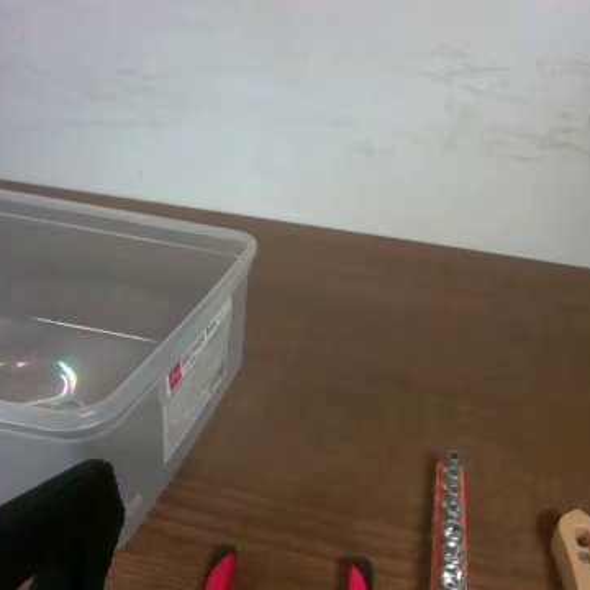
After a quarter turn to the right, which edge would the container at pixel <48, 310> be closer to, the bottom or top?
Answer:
top
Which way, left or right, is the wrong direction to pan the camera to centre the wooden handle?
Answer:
left
